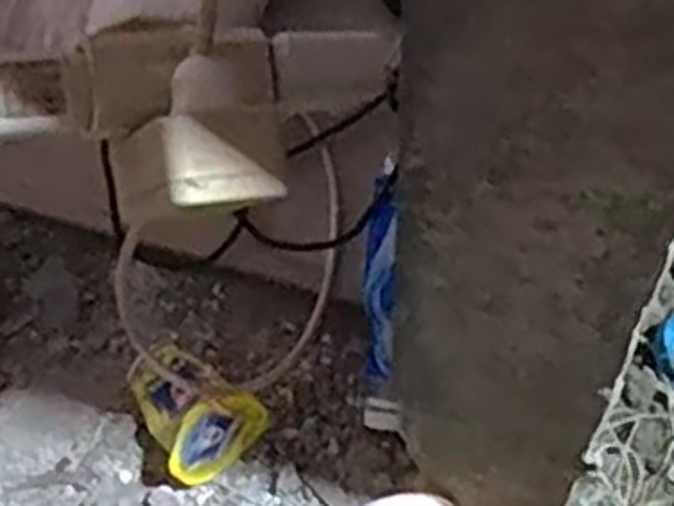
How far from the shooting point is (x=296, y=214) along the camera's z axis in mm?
808

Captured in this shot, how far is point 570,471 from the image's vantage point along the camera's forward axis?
614 millimetres

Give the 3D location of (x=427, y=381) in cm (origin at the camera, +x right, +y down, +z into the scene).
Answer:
(5.0, 7.0, 59.1)

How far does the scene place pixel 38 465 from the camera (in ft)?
2.451

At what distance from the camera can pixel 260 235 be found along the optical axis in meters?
0.797

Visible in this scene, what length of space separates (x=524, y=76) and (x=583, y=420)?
0.231 metres

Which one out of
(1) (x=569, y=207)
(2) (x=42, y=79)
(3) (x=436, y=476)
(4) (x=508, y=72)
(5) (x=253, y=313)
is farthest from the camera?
(5) (x=253, y=313)

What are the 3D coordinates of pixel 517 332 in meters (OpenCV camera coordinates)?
(0.085, 0.038, 0.516)

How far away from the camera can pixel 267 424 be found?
752 mm

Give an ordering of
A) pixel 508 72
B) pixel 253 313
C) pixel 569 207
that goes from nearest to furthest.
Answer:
pixel 508 72, pixel 569 207, pixel 253 313

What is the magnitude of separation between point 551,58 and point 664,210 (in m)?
0.078

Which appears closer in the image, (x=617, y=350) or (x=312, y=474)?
(x=617, y=350)

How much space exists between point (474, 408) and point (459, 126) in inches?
8.80

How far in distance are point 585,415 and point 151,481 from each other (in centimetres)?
32.6

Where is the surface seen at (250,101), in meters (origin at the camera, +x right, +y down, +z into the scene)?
(-0.039, -0.067, 0.493)

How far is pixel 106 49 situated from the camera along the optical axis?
0.508m

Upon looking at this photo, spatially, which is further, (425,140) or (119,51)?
(119,51)

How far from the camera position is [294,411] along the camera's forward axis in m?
0.765

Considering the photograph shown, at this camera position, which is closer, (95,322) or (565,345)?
(565,345)

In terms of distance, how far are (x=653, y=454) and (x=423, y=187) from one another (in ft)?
1.418

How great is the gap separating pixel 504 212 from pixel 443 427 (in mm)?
208

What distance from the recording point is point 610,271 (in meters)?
0.452

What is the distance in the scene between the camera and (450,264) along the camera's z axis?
49.2cm
